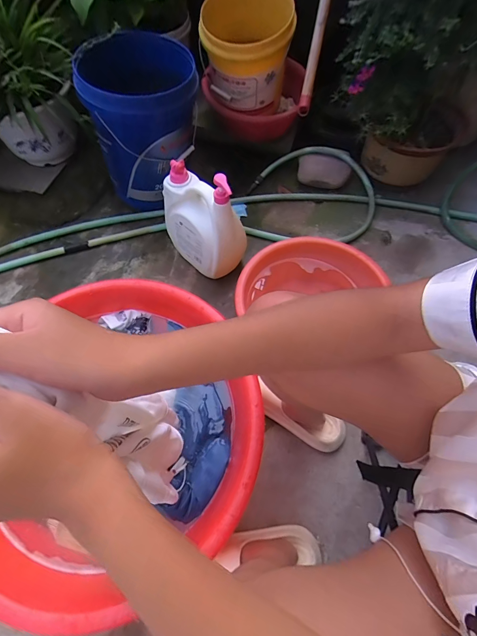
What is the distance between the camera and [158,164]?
0.88 meters

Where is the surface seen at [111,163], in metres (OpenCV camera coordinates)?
(-0.386, -0.467, 0.915)

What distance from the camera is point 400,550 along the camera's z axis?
0.39m

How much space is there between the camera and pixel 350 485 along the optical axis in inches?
26.03

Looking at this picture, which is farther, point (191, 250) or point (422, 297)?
point (191, 250)

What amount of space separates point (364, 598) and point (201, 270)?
2.485 feet

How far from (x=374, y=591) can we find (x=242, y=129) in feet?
3.85

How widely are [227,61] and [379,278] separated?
736mm

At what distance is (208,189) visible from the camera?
2.428 feet

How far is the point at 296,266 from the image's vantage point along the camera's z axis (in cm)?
83.3

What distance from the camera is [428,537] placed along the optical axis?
0.32 metres

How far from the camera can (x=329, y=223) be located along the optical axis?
1.01m

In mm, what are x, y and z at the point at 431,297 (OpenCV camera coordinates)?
(147, -16, 247)

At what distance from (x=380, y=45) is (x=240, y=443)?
94.4 cm

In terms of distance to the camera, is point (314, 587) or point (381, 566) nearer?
point (314, 587)

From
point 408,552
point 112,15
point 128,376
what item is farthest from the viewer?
point 112,15

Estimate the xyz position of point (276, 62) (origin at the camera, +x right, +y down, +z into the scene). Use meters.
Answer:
(0.108, -0.744, 0.898)

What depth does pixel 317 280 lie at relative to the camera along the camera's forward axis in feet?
2.79

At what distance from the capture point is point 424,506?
1.127 feet

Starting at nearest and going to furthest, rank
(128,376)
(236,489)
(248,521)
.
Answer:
(128,376) → (236,489) → (248,521)

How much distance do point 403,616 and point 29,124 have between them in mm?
1238

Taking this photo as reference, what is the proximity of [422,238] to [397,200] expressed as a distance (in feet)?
0.51

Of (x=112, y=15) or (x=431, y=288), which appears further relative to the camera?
(x=112, y=15)
